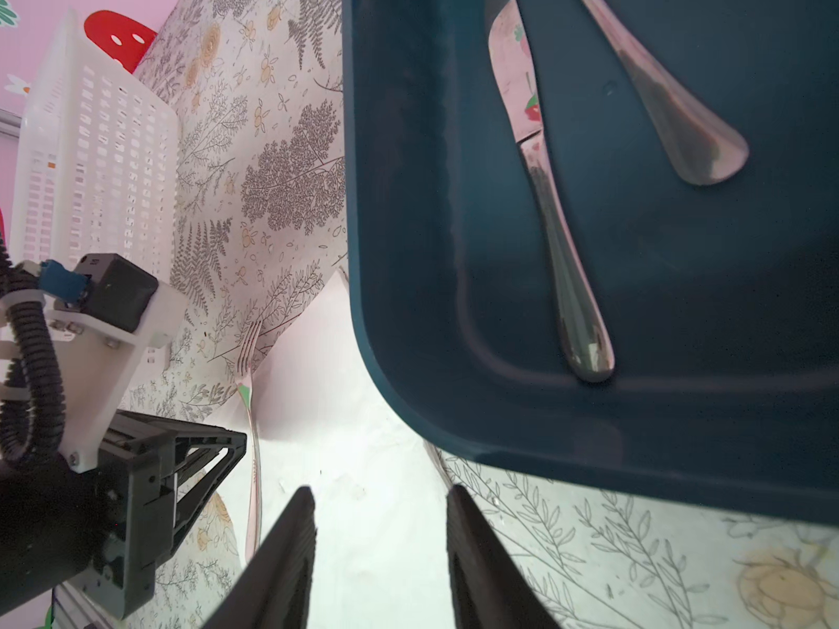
> Would cropping away the left half of the photo leave the knife at column 587, row 348 in it? Format: JSON
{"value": "yes"}
> Counting pixel columns from the left edge, does the knife at column 587, row 348 come after the middle column? Format: JSON
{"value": "yes"}
